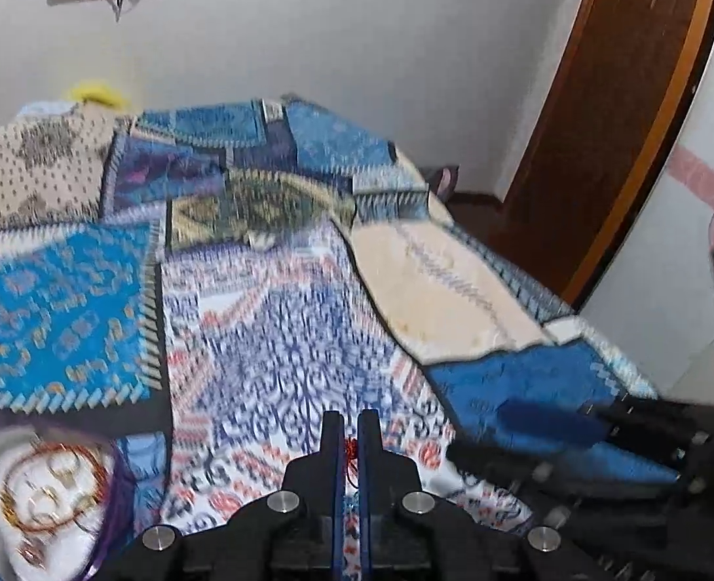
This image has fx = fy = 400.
Q1. In terms of distance to the camera, which is greater: the spot at pixel 578,511 or the spot at pixel 604,73? Answer in JSON.
A1. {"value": "spot at pixel 604,73"}

Q2. In terms of distance to the camera, which is greater: the spot at pixel 63,290 or the spot at pixel 314,358? Answer in JSON.
A2. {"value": "spot at pixel 63,290"}

Q3. In terms of distance to the camera, which is greater: the spot at pixel 78,48 or the spot at pixel 483,522? Answer in JSON.
A3. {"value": "spot at pixel 78,48"}

Q4. From the spot at pixel 314,358, how far is the spot at pixel 604,73 (inches)? Answer in JSON.
A4. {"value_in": 81.6}

Q5. depth from camera for the spot at pixel 490,341
Measure in inches. Answer in JSON.
A5. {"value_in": 11.7}

